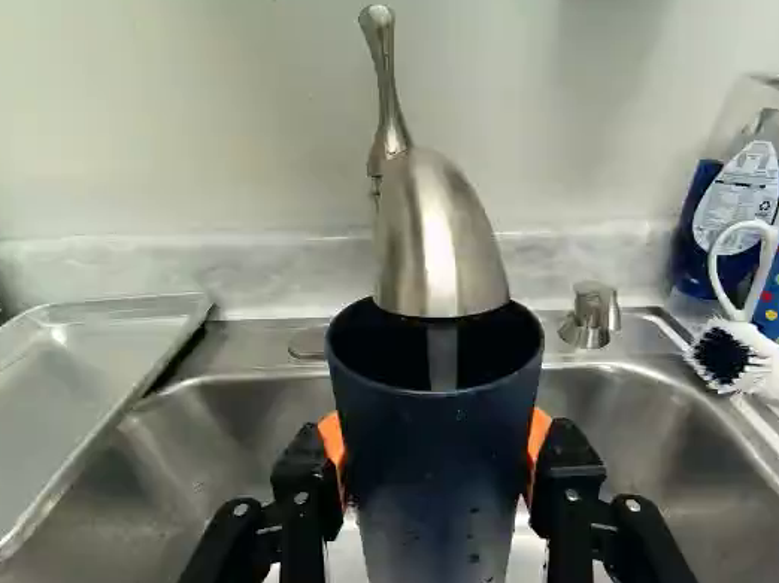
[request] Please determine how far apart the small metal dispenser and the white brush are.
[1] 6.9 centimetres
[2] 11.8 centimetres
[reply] [2] 11.8 centimetres
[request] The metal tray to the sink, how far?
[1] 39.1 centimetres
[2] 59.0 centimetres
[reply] [2] 59.0 centimetres
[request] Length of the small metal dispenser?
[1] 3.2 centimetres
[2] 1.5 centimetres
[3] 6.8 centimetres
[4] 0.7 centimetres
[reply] [3] 6.8 centimetres
